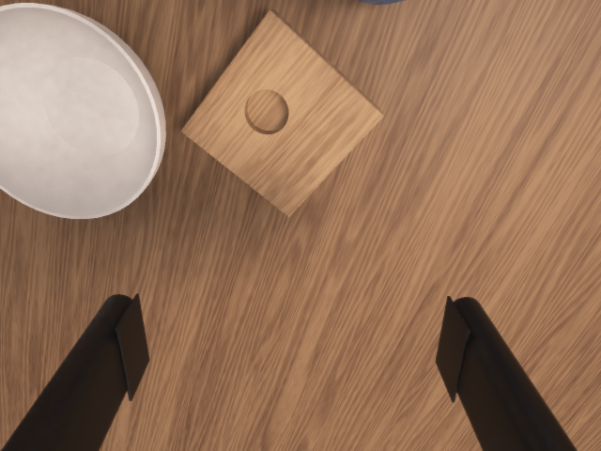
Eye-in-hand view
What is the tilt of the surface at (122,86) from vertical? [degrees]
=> 89
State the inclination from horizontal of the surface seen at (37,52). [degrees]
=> 40
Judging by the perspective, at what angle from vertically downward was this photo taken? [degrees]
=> 25
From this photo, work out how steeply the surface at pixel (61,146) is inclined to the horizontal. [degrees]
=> 33
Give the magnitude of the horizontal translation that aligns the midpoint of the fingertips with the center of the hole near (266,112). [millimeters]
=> 40
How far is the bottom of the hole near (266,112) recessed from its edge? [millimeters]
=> 8
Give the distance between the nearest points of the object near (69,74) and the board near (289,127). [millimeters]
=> 7
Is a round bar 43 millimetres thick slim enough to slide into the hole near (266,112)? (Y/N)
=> N
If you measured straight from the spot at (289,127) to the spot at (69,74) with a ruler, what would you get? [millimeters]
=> 112
